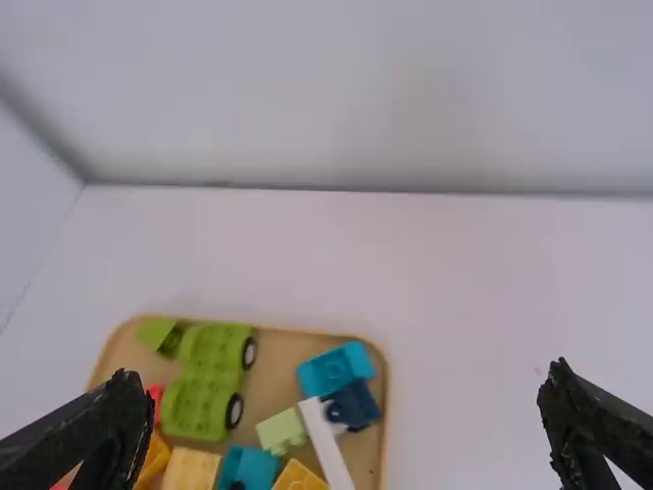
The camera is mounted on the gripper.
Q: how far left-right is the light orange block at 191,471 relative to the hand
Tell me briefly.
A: Around 110 mm to the left.
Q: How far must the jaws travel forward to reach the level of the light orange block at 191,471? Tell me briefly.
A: Roughly 124 mm.
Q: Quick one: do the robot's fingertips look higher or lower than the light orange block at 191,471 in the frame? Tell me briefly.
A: The robot's fingertips are higher in the frame.
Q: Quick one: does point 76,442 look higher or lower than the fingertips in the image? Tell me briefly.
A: In the image, point 76,442 appears lower than the fingertips.
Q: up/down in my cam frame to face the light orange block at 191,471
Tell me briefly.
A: Down, in its own frame.
